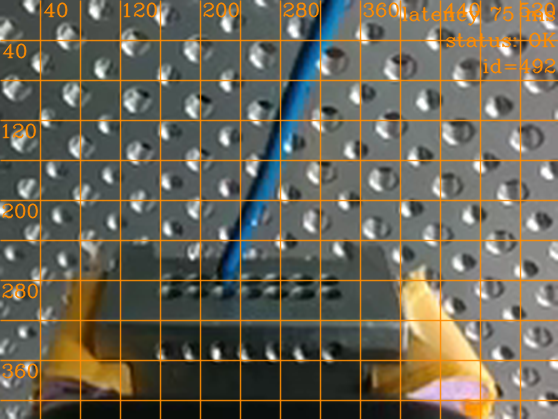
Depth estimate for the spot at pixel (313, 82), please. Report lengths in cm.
I'd estimate 26.2 cm.
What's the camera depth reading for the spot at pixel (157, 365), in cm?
12.0 cm from the camera.
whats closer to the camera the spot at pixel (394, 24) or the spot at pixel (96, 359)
That would be the spot at pixel (96, 359).
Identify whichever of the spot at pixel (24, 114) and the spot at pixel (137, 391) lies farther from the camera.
My answer is the spot at pixel (24, 114).
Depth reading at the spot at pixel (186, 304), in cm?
12.0 cm from the camera.
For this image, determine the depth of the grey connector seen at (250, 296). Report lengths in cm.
Maybe 12.3 cm.
